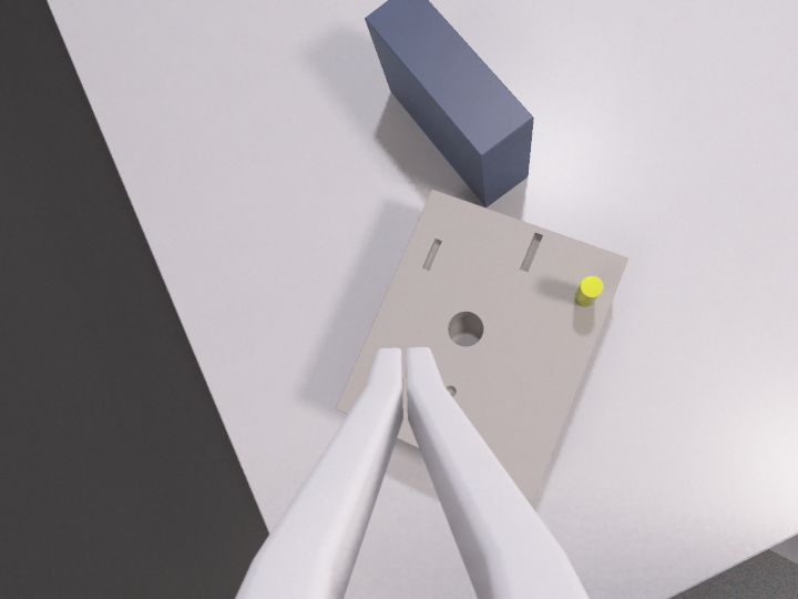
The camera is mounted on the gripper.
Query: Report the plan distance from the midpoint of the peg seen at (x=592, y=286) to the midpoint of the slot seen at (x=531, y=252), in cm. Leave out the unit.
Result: 5
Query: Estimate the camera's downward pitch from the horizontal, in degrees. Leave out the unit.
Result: 75
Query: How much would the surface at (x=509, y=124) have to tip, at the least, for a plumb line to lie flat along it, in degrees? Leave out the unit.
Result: 89
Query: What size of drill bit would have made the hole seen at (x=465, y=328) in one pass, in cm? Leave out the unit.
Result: 3
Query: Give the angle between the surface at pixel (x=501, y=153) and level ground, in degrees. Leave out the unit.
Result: 90
